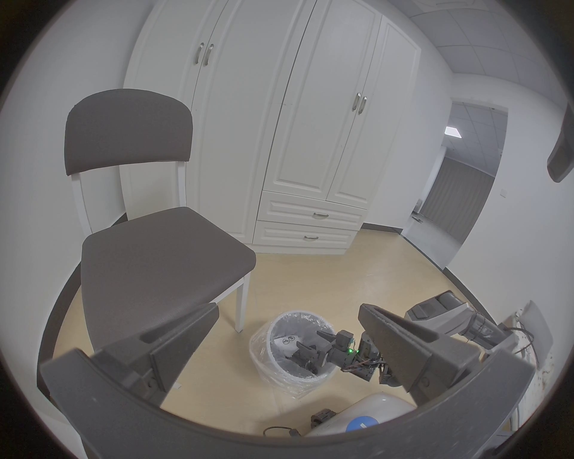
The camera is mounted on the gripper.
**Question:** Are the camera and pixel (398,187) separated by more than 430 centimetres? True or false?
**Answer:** False

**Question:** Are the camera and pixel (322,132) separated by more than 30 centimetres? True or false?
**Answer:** True

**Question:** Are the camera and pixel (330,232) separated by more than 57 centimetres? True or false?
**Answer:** True

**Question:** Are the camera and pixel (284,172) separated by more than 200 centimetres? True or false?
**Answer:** False

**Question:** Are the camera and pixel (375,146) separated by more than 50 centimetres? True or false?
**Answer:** True

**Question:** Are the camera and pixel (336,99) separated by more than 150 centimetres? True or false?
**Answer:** False

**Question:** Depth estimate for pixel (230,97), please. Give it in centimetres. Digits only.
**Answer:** 52.6

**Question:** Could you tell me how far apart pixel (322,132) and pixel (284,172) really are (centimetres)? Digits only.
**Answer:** 29.6

